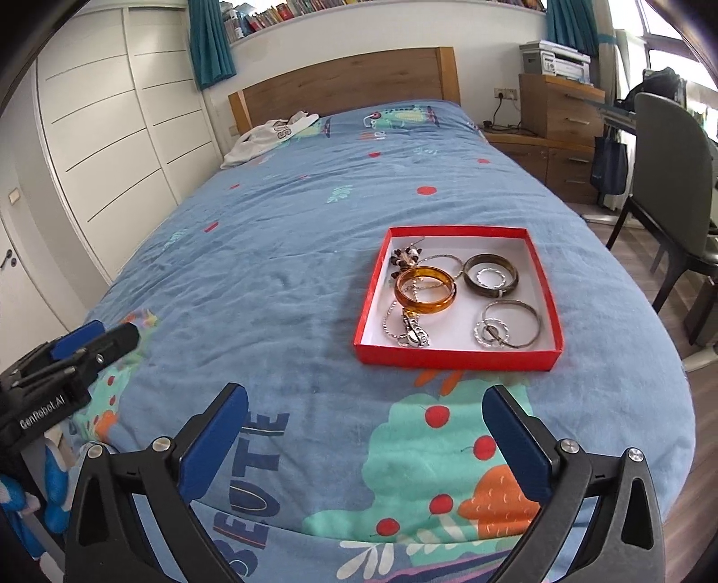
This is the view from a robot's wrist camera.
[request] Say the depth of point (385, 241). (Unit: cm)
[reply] 37.3 centimeters
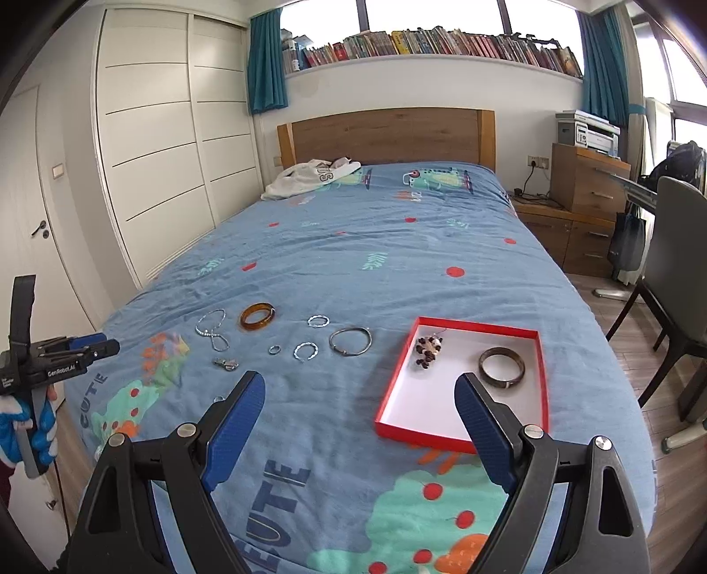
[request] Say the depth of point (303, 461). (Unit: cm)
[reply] 28.6 centimeters
